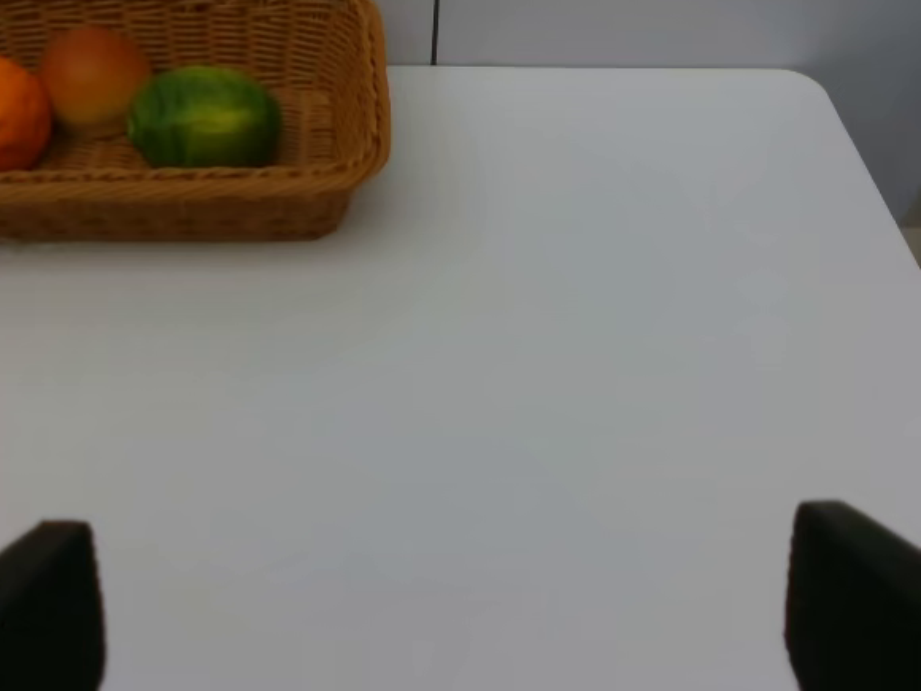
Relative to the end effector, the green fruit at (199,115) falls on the left.
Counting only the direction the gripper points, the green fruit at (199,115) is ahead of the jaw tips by 16.7 inches.
